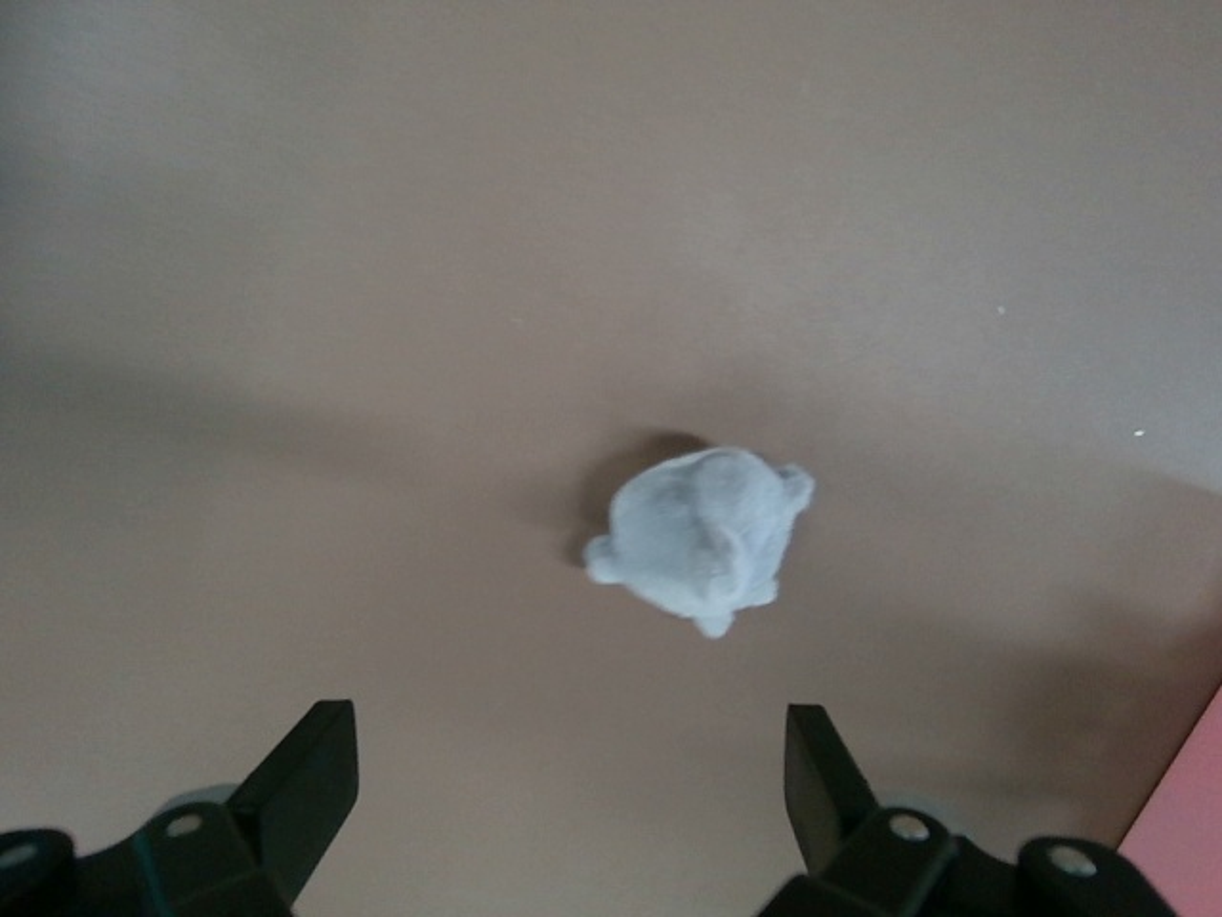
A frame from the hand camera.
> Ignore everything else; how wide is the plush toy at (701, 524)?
Roughly 8.7 cm.
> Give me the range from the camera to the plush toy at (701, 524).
Roughly 35.5 cm.
